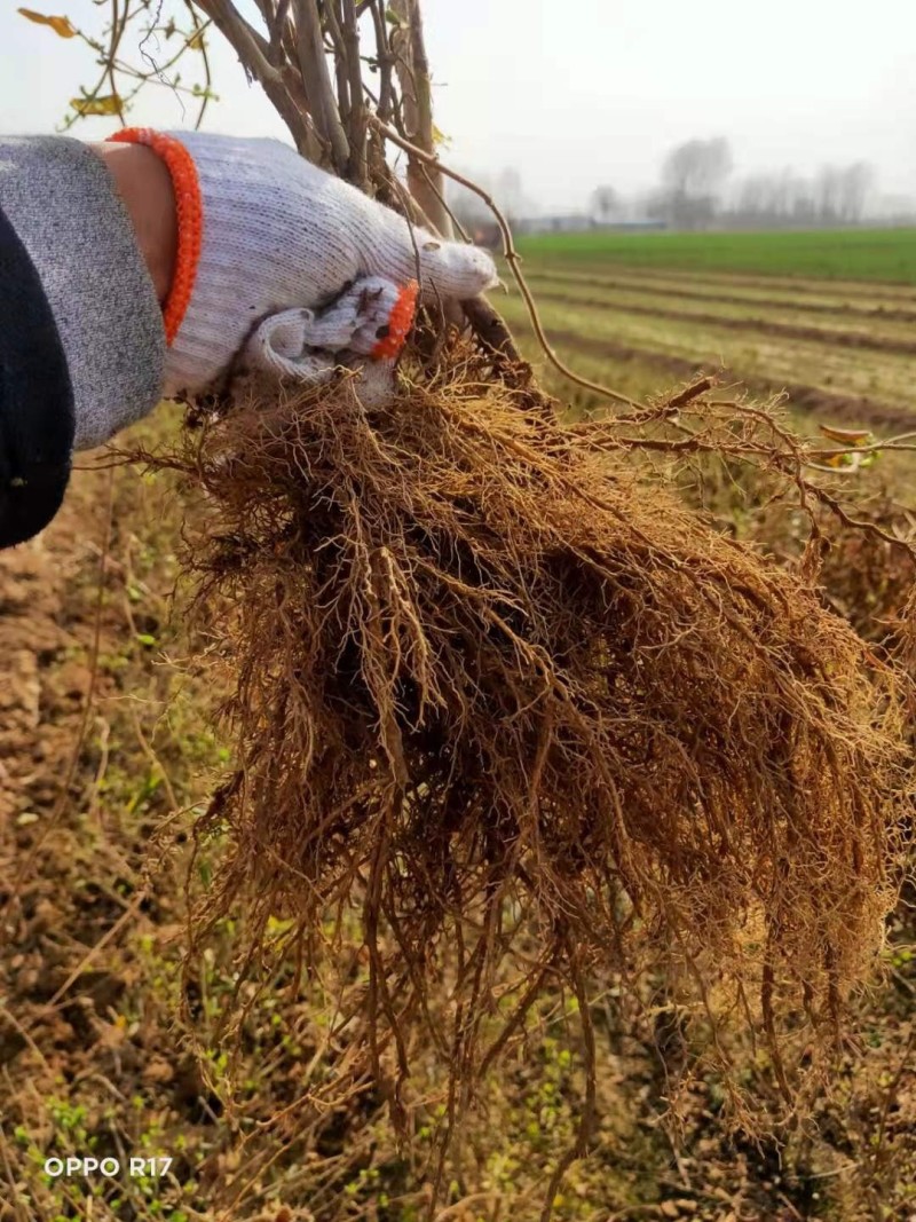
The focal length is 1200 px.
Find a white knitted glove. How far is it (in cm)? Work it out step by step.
Position in the image: (292, 261)
Edges: (179, 239), (487, 288)
Size in pixels = sqrt((487 - 179)^2 + (288 - 239)^2) = 312 px
True size: about 13.0 cm
Distance from the camera = focal length * true size / size in pixels = 1200 * 13.0 / 312 = 50.0 cm
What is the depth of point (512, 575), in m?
0.508
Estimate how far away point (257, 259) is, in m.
0.491
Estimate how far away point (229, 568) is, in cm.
51.5
